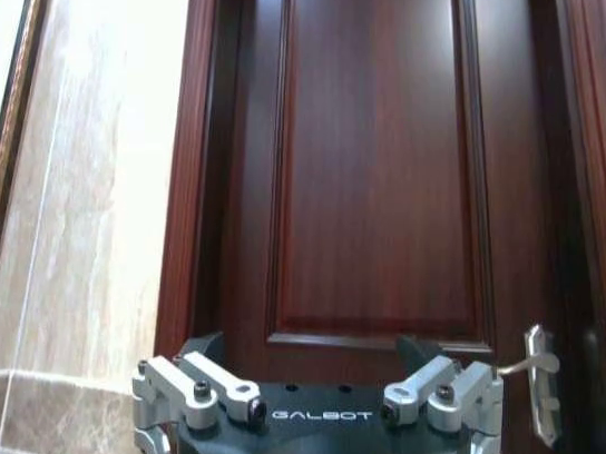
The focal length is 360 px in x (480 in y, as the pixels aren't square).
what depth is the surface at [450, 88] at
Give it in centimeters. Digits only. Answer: 78.7
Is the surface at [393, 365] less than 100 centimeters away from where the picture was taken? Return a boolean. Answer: True
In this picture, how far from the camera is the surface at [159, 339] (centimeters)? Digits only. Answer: 71.4
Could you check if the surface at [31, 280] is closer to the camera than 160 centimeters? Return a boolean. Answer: True
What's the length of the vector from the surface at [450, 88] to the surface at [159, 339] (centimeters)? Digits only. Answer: 72.5
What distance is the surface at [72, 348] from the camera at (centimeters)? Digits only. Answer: 78.2
